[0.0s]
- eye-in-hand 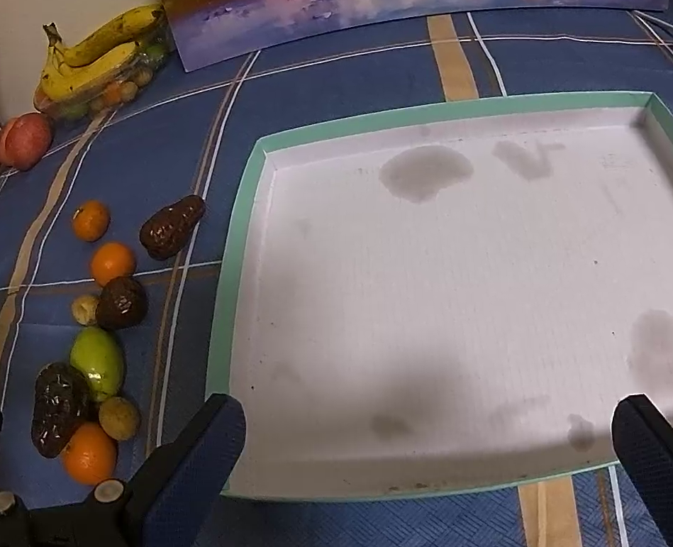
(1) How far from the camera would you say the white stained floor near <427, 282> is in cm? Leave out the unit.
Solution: 23.2
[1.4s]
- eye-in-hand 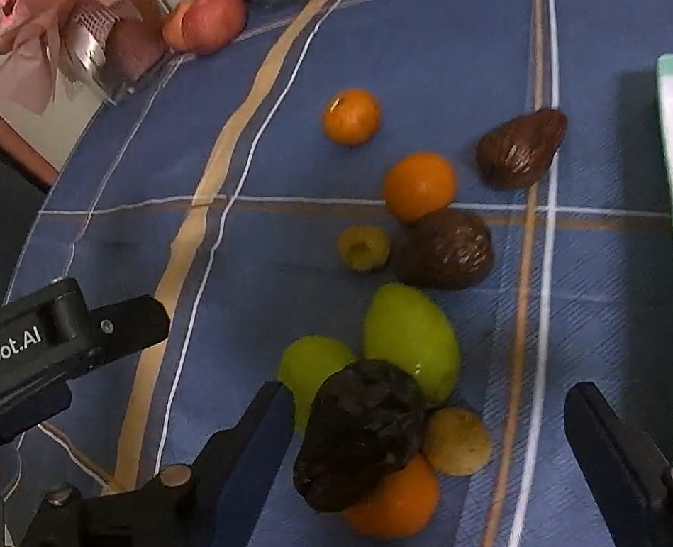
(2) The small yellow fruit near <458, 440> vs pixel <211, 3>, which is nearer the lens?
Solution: small yellow fruit near <458, 440>
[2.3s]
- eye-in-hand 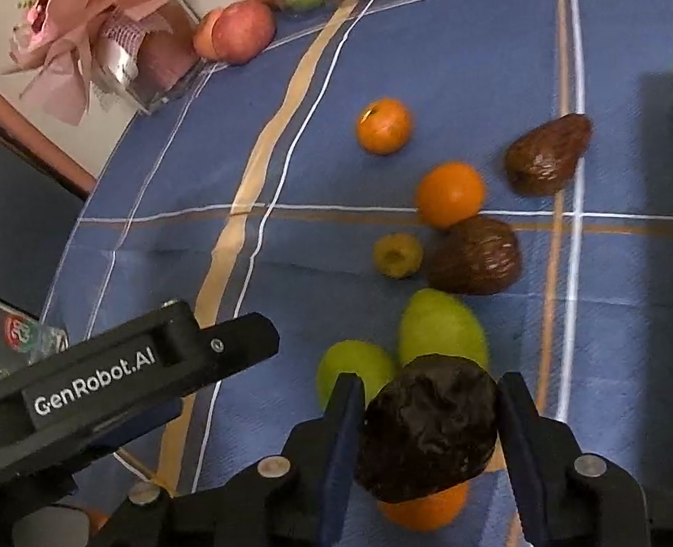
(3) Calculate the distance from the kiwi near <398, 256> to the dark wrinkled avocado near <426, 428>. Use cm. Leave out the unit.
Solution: 11.9
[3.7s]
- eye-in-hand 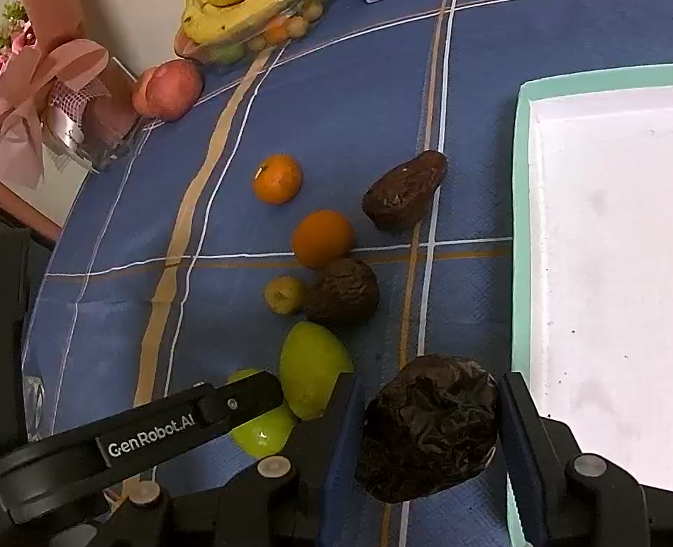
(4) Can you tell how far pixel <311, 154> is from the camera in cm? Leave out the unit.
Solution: 31.6
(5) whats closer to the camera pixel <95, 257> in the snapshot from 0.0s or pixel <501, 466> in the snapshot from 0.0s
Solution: pixel <501, 466> in the snapshot from 0.0s
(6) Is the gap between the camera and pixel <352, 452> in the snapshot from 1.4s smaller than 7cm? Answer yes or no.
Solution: no
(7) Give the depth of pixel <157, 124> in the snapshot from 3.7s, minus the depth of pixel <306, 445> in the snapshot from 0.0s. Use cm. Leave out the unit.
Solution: 34.4
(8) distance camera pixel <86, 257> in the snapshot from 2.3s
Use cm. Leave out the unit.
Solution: 49.3
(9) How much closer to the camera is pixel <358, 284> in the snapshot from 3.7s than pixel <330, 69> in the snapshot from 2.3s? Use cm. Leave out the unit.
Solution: 13.0
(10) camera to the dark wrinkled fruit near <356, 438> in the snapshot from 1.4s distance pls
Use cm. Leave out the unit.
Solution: 12.4
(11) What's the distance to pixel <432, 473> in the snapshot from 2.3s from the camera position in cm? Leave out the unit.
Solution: 10.3
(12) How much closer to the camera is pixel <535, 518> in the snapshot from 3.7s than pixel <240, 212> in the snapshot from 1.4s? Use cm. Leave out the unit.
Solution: 21.7
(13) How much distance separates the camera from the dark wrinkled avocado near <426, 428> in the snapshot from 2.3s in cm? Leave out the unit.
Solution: 10.1
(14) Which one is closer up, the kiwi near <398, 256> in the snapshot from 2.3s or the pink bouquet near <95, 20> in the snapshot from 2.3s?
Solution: kiwi
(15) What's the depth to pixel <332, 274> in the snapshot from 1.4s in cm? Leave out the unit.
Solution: 22.4
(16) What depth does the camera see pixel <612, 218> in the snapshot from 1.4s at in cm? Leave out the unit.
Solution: 16.4
